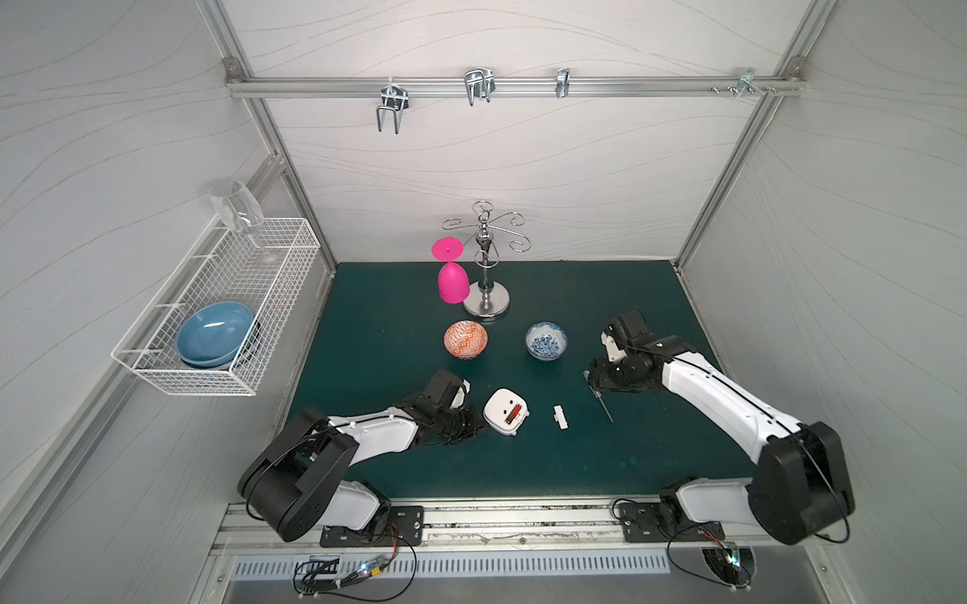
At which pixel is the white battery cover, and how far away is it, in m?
(559, 417), 0.903 m
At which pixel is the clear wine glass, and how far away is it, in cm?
(242, 215), 70.3 cm
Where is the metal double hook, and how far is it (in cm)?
(395, 97), 79.5 cm
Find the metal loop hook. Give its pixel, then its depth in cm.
(479, 81), 78.0 cm
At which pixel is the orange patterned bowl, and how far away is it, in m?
(467, 338), 1.023 m
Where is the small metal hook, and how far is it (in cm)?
(562, 85), 79.5 cm
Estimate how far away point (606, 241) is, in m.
1.207
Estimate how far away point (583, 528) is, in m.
0.754
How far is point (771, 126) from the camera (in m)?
0.887
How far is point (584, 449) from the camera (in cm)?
85.4
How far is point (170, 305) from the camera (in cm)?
61.1
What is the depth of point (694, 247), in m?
1.195
